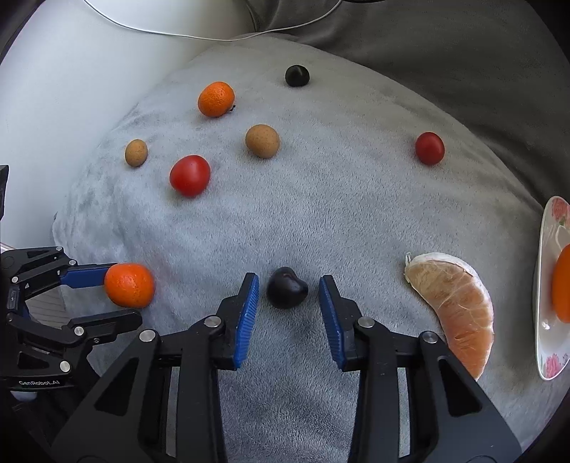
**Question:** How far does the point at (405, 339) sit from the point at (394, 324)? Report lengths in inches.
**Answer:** It's about 2.0 in.

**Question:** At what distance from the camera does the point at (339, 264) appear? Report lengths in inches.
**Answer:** Somewhere near 5.2 in.

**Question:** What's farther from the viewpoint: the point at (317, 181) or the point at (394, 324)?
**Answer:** Probably the point at (317, 181).

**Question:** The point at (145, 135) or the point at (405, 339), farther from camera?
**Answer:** The point at (145, 135) is further.

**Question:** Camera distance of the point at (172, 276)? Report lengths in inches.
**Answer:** It's roughly 5.6 in from the lens.

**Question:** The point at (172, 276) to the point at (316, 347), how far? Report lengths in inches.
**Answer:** About 4.3 in, straight-line.

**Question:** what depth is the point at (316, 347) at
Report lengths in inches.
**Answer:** Approximately 4.5 in.

